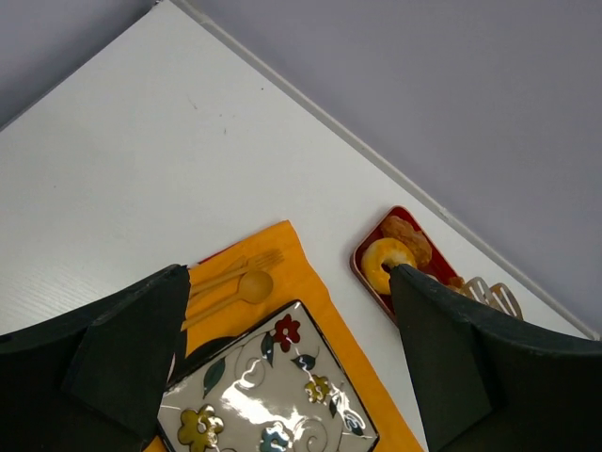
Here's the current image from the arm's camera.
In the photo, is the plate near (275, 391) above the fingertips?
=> No.
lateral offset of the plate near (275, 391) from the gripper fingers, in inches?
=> Close to 1.1 in to the left.
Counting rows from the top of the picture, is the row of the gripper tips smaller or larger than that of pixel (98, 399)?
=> The row number is smaller for the gripper tips.
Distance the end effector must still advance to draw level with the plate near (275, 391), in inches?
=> That'd be 1.7 in.
